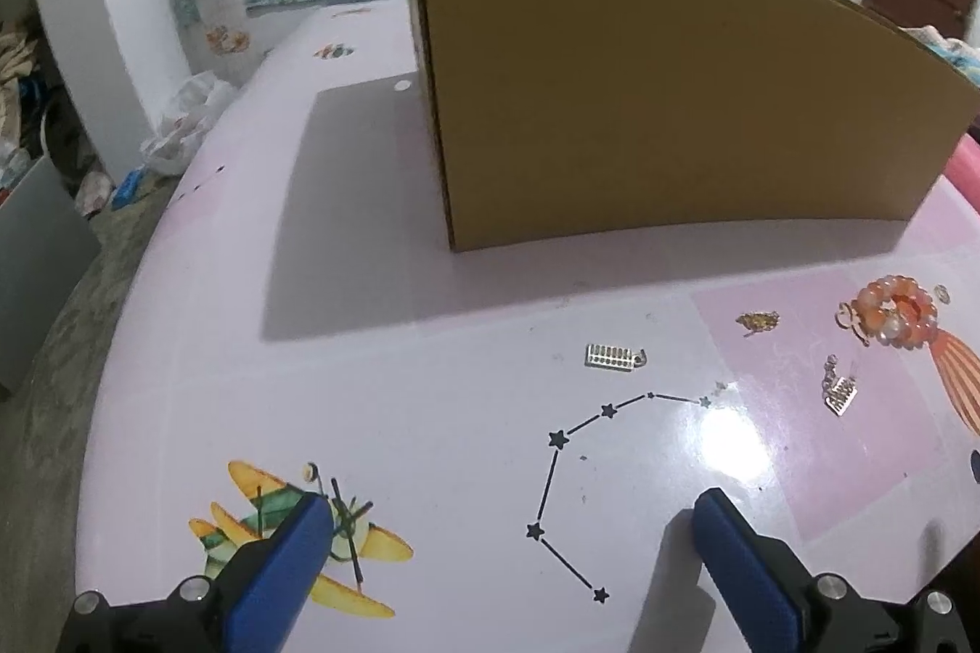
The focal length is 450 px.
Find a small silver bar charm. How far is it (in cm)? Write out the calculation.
Position in the image: (613, 357)
Edges: (585, 354), (646, 362)
Size in the image = √((646 - 585)² + (362 - 354)²) = 62 px
True size ≈ 2.0 cm
Depth = focal length · true size / size in the image = 450 · 2.0 / 62 = 14.5 cm
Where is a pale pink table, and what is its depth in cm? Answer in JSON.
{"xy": [393, 376], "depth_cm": 13.5}
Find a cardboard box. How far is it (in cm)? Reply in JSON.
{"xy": [668, 115], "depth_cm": 12.3}
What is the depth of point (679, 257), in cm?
16.3
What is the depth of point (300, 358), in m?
0.138
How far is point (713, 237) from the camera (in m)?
0.170
